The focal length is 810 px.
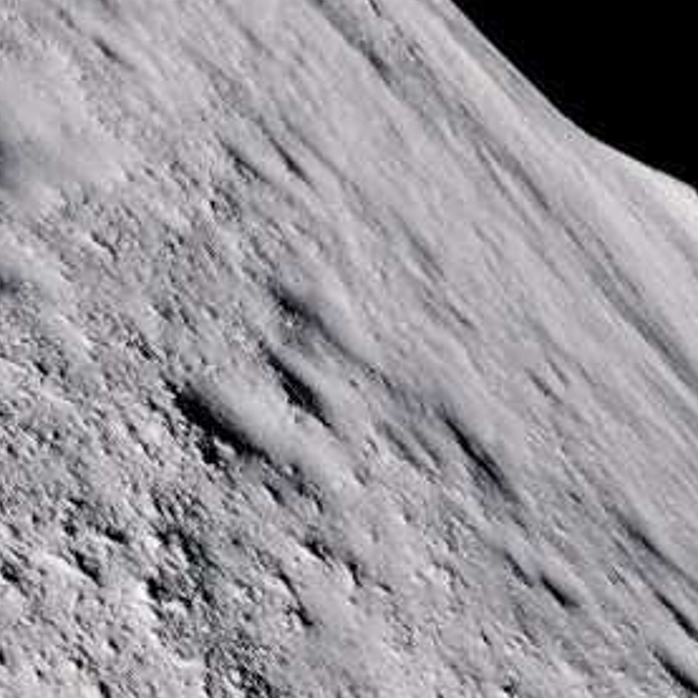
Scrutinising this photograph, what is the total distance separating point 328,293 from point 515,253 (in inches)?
293

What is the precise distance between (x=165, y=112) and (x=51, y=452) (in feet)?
15.6

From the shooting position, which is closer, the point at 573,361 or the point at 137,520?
the point at 137,520

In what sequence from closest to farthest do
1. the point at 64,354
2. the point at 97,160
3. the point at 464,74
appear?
the point at 64,354
the point at 97,160
the point at 464,74

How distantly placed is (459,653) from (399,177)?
861 cm

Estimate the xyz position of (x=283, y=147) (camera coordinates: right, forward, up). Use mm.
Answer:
(-661, 9065, 2018)

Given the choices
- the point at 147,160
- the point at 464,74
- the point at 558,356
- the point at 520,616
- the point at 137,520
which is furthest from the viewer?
the point at 464,74

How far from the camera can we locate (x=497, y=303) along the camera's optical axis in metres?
10.7

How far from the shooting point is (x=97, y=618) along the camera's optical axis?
279 centimetres

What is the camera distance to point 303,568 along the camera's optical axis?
3.77 metres

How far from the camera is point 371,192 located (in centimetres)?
1029

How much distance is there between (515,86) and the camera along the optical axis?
38.6 m

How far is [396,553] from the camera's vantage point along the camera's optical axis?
444 centimetres

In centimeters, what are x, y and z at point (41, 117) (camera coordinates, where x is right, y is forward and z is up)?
(-202, 583, 146)

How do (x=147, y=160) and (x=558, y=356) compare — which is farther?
(x=558, y=356)

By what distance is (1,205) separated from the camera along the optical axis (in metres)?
4.65

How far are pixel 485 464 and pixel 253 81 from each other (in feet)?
18.9

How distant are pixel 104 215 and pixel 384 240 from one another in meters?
4.25

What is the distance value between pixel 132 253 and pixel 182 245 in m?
0.64

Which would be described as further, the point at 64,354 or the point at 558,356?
the point at 558,356

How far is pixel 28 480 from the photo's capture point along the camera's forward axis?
3136 mm

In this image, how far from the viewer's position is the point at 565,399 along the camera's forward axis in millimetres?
9580

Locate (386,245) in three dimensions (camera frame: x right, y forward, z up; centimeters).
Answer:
(43, 909, 104)
